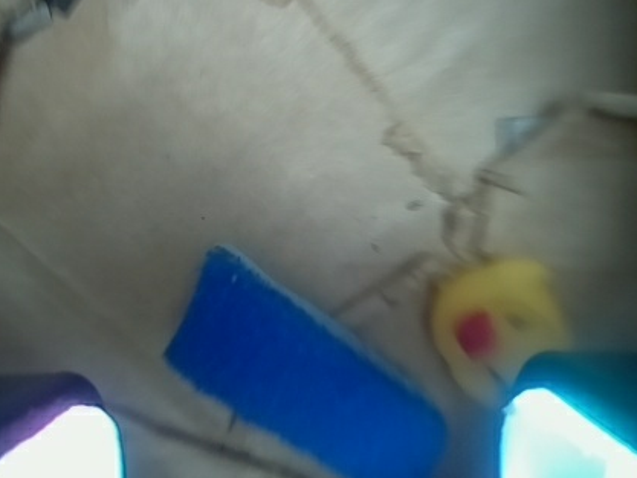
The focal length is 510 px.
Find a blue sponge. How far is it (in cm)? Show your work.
Position in the image: (254, 345)
Edges: (272, 431), (343, 330)
Size in the image = √((343 − 272)² + (431 − 330)²) = 123 px
True size ≈ 2.8 cm
Distance = focal length × true size / size in the image = 510 × 2.8 / 123 = 11.6 cm
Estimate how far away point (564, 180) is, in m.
0.126
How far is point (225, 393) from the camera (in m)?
0.113
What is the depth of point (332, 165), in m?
0.127
